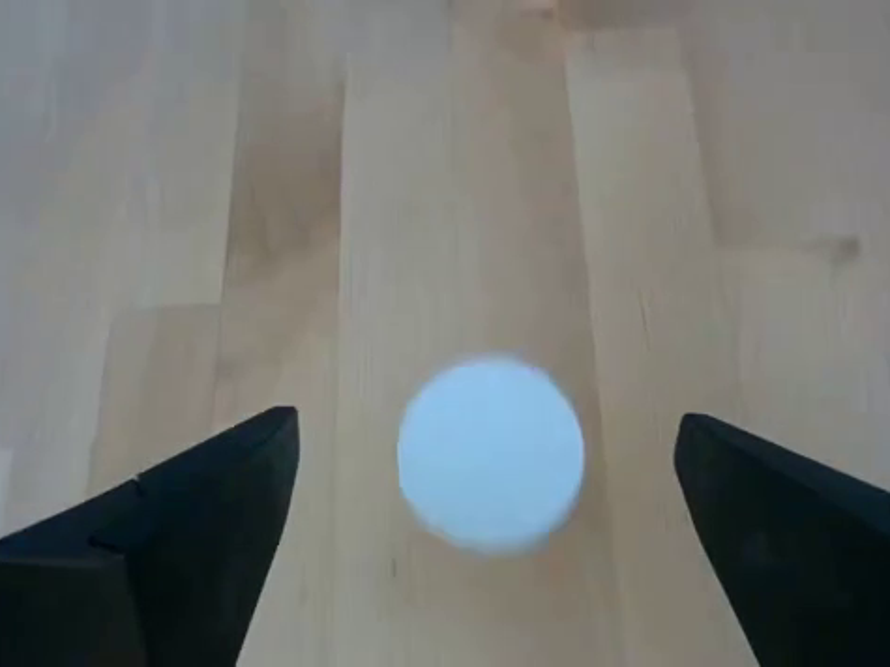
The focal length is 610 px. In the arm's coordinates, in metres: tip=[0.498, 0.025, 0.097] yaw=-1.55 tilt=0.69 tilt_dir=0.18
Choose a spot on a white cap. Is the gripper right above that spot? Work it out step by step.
White cap: at (489, 454)
Where the gripper would land: (498, 465)
Offset right in the picture ~ -0.002 m
Offset up in the picture ~ 0.002 m
Picture right, in the arm's axes = (cos(yaw), sin(yaw)) = (cos(-1.55), sin(-1.55)) = (0.021, -1.000)
Picture up, in the arm's axes = (-sin(yaw), cos(yaw)) = (1.000, 0.021)
Move = offset right * picture right + offset up * picture up = -0.002 * (0.021, -1.000) + 0.002 * (1.000, 0.021) = (0.002, 0.002) m
Target = tip + move = (0.498, 0.025) + (0.002, 0.002) = (0.500, 0.027) m
Distance to move = sqrt(0.002**2 + 0.002**2) = 0.003 m
Lined up (within 0.02 m)? 0.003 < 0.02, so yes
